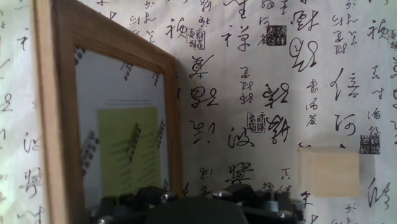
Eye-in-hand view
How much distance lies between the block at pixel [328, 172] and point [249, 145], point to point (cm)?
11 centimetres
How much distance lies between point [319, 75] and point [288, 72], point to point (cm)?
5 centimetres
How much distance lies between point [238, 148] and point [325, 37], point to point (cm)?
21 centimetres
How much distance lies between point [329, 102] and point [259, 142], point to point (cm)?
12 centimetres
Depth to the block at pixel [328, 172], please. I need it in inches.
14 inches
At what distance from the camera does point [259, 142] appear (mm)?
420 millimetres
